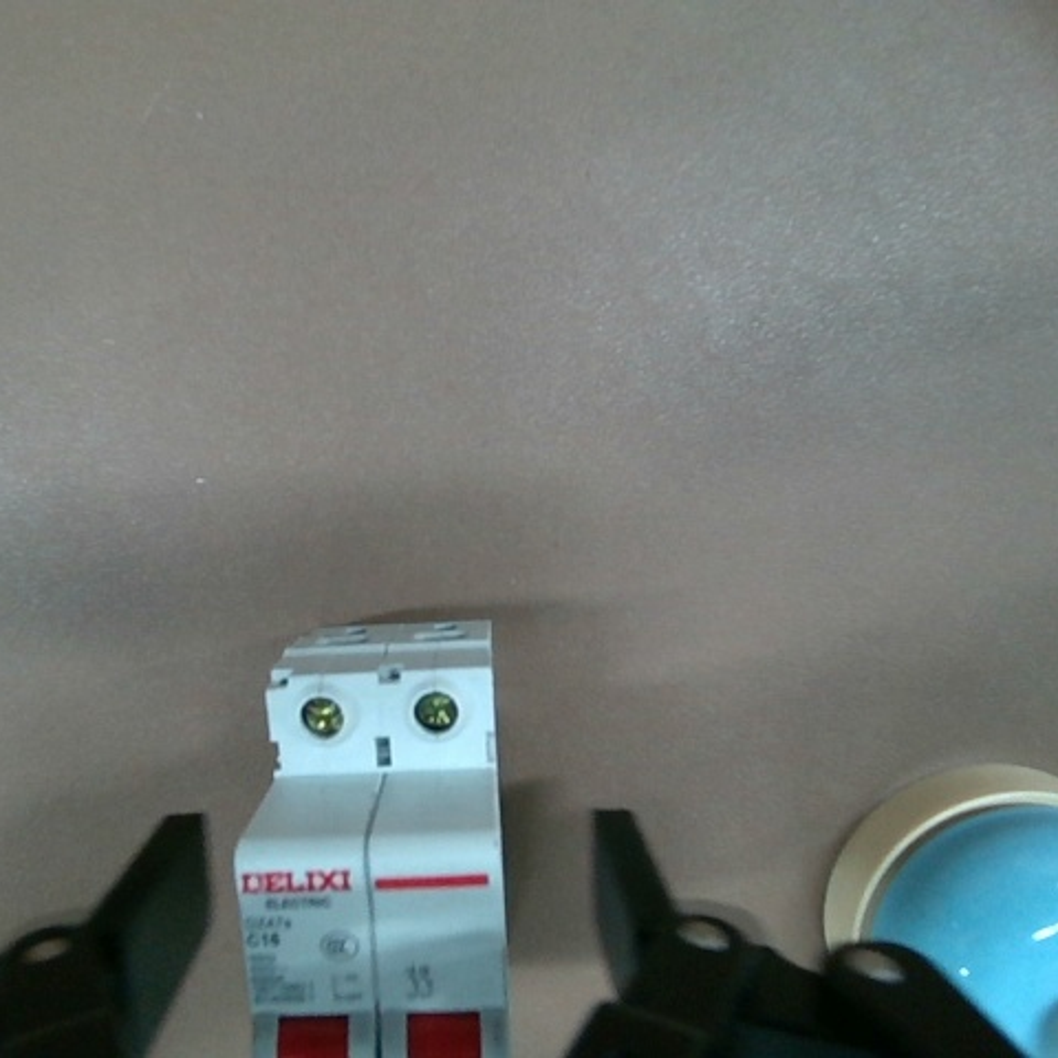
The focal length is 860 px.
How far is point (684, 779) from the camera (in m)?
0.177
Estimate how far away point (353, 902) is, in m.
0.113
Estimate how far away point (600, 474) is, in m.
0.170
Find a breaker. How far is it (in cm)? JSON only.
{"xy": [369, 860], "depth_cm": 11.3}
